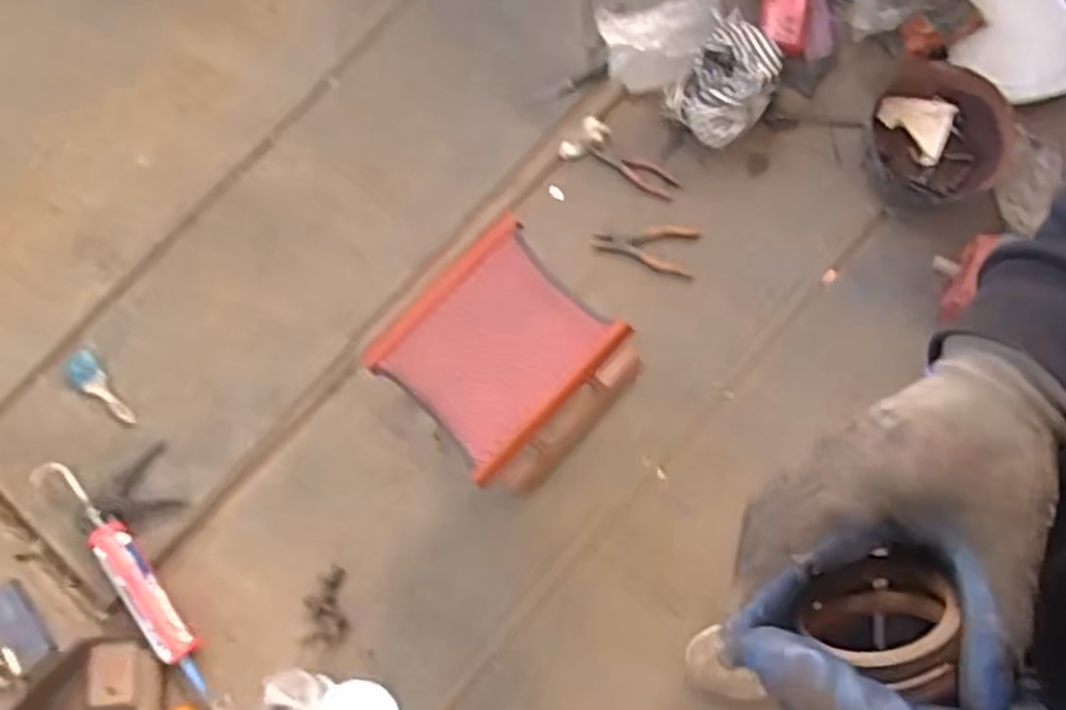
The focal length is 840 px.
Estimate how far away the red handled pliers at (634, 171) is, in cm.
157.5
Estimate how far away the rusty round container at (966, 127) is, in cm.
155.6
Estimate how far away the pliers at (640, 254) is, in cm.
152.8
